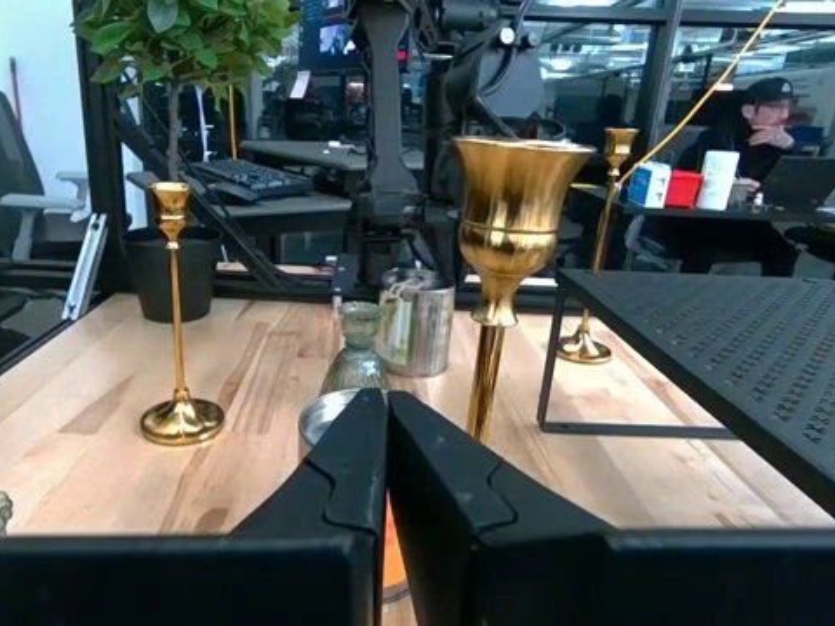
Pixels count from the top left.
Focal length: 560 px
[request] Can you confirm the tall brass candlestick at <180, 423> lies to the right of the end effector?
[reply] no
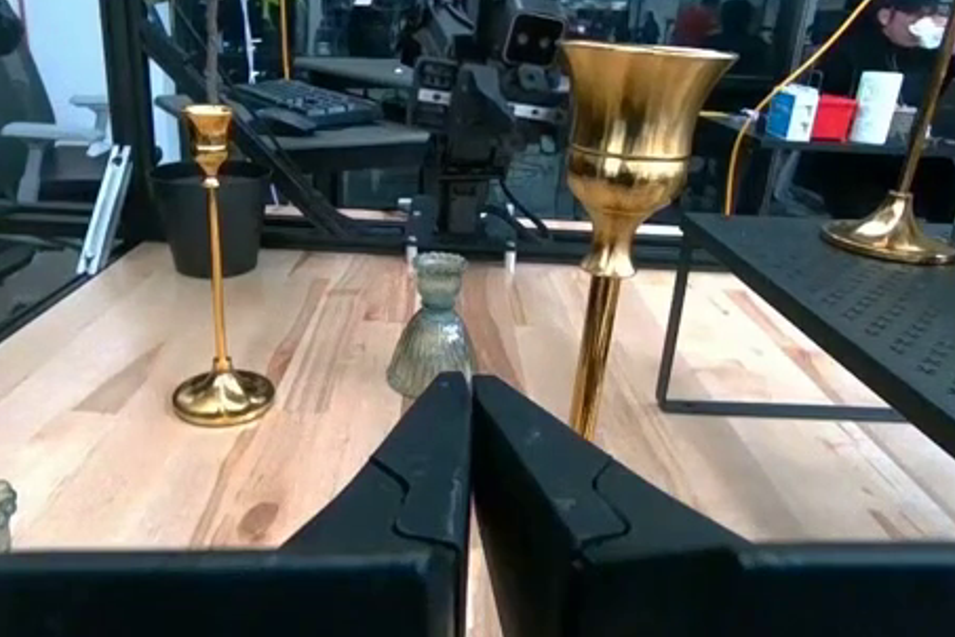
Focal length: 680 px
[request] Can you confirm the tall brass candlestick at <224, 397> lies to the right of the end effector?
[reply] no
